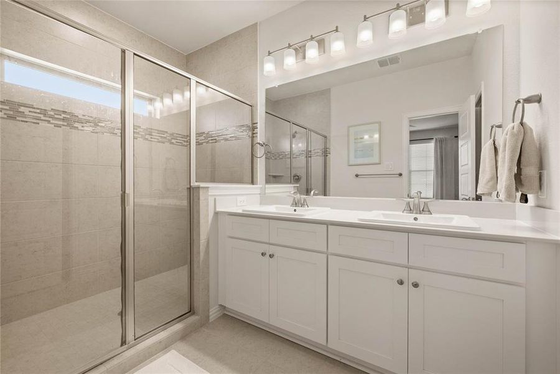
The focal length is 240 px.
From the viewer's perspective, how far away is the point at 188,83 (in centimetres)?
197

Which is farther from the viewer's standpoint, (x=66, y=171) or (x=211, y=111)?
(x=211, y=111)

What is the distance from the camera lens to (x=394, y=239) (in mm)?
1271

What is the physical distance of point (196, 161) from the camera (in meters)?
2.02

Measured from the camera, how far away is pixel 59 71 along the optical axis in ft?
4.92

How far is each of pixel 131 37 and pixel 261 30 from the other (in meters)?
1.37

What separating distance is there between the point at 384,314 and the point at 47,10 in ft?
7.70

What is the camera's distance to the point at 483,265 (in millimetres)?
1078

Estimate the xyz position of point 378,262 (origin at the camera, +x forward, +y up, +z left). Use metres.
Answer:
(1.31, -0.41, -0.54)

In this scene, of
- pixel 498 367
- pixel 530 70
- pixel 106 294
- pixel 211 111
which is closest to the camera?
pixel 498 367

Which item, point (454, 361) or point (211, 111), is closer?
point (454, 361)

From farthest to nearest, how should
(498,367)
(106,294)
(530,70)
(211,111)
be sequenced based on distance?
(211,111), (106,294), (530,70), (498,367)

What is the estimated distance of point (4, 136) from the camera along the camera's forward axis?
1.35 m

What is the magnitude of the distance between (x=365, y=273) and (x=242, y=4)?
253 centimetres

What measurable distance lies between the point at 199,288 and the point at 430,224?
1.68 m

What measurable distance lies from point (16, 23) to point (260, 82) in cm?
174

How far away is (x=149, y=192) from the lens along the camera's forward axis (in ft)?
5.55

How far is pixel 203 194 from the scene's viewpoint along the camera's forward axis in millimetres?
1943

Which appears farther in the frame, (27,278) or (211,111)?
(211,111)

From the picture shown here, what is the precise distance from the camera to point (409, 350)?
4.03 feet

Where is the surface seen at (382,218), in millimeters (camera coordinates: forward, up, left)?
(1541, -201, -659)

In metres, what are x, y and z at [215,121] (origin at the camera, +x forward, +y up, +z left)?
(2.23, 0.60, 0.60)

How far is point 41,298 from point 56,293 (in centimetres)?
7
